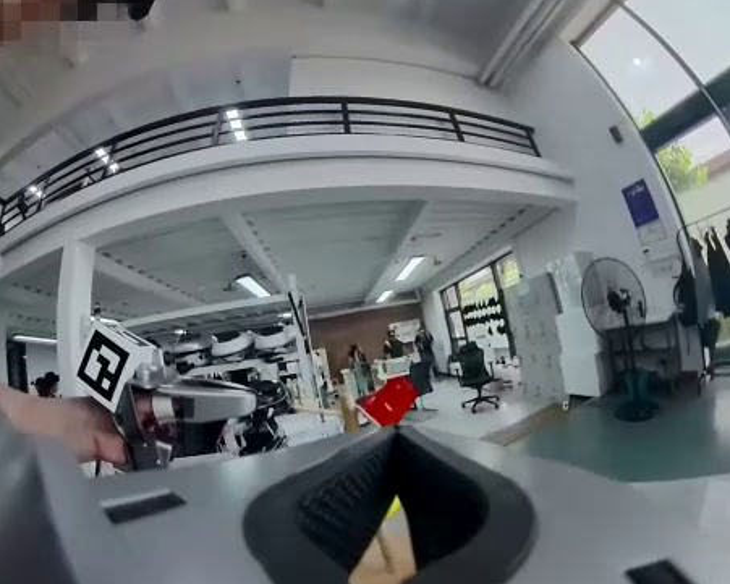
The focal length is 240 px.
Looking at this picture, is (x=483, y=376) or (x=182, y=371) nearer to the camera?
(x=182, y=371)

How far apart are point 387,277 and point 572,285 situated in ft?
10.264

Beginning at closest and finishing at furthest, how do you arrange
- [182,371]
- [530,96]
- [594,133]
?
[182,371] → [594,133] → [530,96]

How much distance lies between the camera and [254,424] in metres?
1.507

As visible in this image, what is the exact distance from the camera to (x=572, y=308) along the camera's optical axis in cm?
223.7

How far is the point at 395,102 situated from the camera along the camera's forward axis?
95.30 inches

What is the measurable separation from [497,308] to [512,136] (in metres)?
3.103

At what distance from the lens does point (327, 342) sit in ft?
17.661

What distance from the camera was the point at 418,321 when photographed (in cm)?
531.5

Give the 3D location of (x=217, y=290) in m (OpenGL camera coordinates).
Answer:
(-2.716, 0.053, -4.270)

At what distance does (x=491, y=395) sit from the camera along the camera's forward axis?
3.622 m

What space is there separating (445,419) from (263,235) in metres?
3.687

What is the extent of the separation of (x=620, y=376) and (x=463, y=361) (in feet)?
8.040

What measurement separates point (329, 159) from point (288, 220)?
102.1 cm

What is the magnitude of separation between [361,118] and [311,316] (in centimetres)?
408.2

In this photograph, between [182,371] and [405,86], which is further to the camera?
[405,86]

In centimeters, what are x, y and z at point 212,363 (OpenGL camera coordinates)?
(-111.6, -49.6, -162.8)

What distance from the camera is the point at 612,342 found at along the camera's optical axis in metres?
1.795

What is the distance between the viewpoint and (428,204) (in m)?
2.428

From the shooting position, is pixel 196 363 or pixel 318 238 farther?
pixel 318 238

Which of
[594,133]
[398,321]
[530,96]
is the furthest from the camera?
[398,321]

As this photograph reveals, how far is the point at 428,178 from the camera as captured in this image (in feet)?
6.536

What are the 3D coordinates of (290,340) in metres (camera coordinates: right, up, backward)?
(-0.556, -0.353, -1.779)
